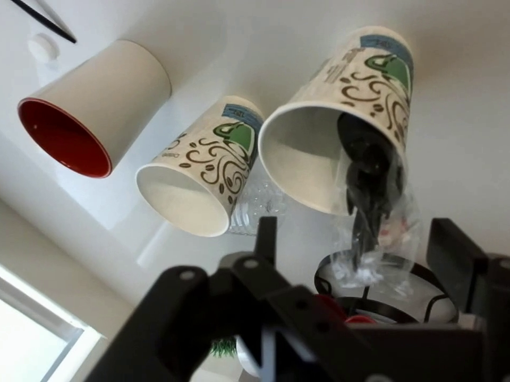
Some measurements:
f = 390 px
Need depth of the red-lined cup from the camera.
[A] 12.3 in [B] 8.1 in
[A]
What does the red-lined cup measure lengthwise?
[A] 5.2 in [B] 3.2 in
[A]
